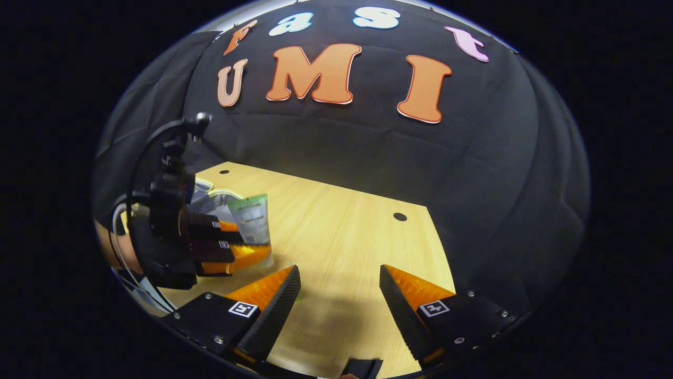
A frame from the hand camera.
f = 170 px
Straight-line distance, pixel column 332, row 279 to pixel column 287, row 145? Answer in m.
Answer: 0.589 metres.
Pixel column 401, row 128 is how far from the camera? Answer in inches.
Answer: 19.9 inches.
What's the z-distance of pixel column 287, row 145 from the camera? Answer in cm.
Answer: 65.7 centimetres.
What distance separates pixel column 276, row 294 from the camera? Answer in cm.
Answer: 9.2 centimetres.
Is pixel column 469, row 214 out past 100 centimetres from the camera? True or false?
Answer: False.
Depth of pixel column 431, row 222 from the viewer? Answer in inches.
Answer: 21.7 inches.
